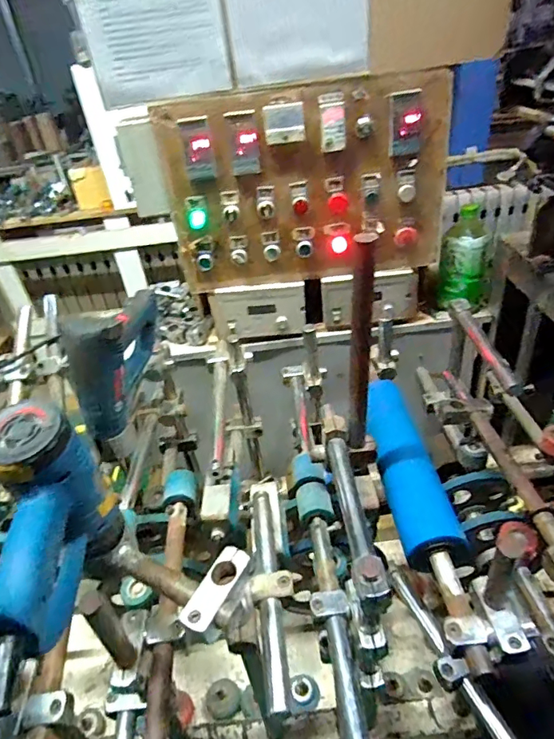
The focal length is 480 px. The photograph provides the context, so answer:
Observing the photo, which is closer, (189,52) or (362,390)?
(362,390)

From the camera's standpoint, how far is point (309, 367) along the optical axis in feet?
2.95

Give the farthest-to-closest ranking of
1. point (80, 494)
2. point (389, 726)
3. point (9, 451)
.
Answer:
point (389, 726), point (80, 494), point (9, 451)

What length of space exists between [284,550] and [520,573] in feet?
1.14

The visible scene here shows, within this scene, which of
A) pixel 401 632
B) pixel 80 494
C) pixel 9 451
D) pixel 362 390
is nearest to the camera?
pixel 9 451

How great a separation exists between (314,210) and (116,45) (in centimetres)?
39.7

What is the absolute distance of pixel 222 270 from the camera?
0.91m

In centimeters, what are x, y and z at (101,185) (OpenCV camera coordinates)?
(-72.2, -75.8, 195.8)

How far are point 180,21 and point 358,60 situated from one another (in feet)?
0.92

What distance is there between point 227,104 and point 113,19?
0.20 m

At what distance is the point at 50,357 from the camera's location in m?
0.81

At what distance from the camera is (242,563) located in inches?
17.99

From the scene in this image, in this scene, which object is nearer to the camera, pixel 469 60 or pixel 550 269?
pixel 550 269

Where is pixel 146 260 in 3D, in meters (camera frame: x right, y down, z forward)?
(-0.600, -0.501, 2.186)

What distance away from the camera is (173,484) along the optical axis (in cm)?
72.5

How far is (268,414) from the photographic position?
128.0cm

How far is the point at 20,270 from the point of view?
2.20 m

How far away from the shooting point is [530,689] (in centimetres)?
62.6

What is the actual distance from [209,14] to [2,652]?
819mm

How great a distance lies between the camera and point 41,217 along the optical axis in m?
1.99

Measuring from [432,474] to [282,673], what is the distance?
32.2 centimetres

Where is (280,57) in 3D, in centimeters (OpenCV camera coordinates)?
(0.6, -49.8, 75.8)
